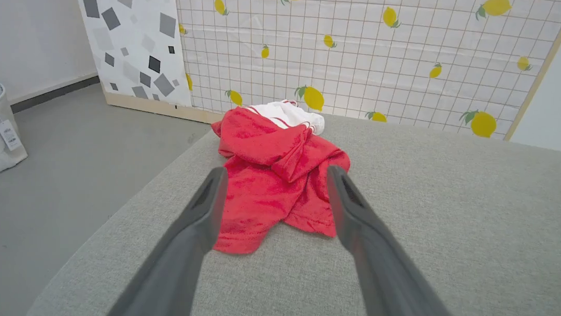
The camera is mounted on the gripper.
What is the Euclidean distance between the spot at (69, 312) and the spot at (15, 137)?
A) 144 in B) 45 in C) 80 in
B) 45 in

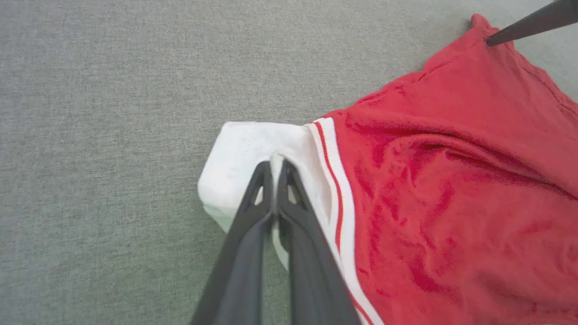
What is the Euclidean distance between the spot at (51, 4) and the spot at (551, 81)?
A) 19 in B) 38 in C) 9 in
A) 19 in

